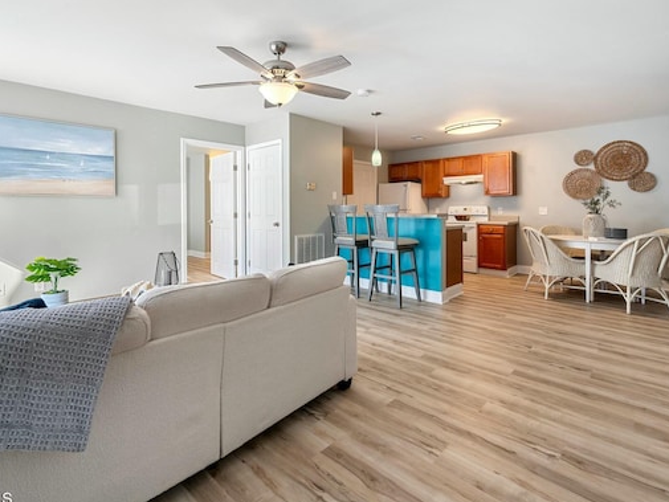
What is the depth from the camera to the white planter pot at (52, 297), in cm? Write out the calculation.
Opposite edges: (40, 298), (68, 294)
Real size across the line of sight ≈ 18.9 cm
Apparent size = √((68 - 40)² + (298 - 294)²) = 28 px
Focal length ≈ 360 px
Depth = focal length × real size / apparent size = 360 × 18.9 / 28 = 243.0 cm
